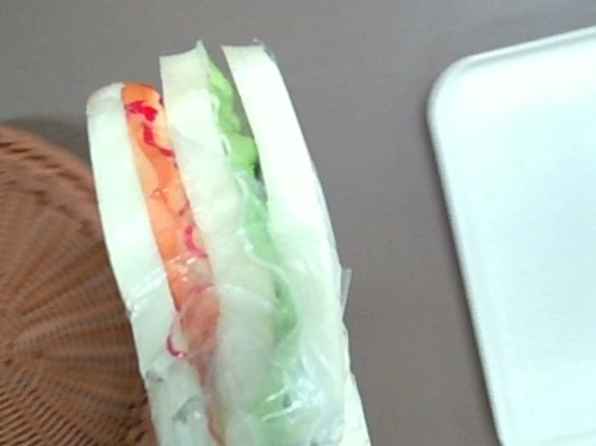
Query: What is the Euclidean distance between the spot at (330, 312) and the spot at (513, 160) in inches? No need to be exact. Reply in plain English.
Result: The 3D distance between the spot at (330, 312) and the spot at (513, 160) comes to 12 inches.
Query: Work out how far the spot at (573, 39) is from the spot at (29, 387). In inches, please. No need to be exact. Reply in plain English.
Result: The distance separating the spot at (573, 39) and the spot at (29, 387) is roughly 16 inches.
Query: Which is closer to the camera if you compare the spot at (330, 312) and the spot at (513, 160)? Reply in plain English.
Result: The nearer to the camera, of the spot at (330, 312) and the spot at (513, 160), is the spot at (330, 312).
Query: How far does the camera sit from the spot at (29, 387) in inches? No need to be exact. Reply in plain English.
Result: The spot at (29, 387) has a depth from the camera of 17 inches.
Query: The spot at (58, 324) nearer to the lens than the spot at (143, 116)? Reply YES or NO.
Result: NO
